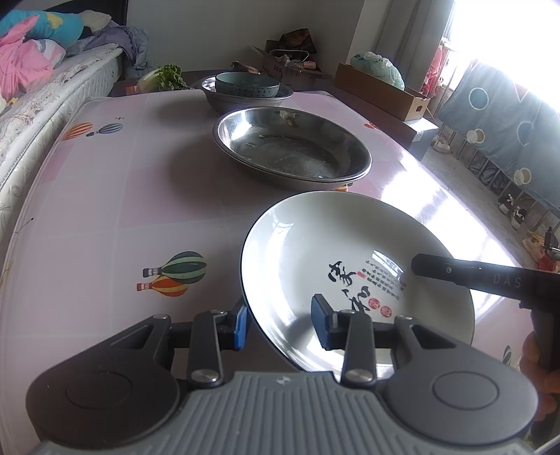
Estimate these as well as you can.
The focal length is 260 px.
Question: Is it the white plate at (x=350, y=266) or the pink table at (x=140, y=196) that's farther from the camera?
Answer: pink table

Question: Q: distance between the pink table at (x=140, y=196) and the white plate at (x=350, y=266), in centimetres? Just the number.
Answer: 21.1

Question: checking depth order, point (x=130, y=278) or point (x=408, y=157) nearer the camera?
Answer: point (x=130, y=278)

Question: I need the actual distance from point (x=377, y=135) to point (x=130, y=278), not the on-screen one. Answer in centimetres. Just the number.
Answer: 49.3

